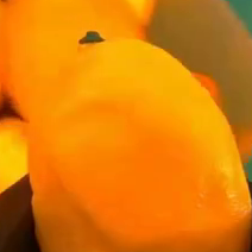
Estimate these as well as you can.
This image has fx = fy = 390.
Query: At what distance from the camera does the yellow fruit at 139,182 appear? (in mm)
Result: 77 mm
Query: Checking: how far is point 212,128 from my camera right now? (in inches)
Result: 3 in
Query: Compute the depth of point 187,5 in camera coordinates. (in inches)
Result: 9 in
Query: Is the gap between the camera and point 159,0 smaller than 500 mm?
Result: yes
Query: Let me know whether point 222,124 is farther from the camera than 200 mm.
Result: no
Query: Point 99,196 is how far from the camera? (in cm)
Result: 8 cm
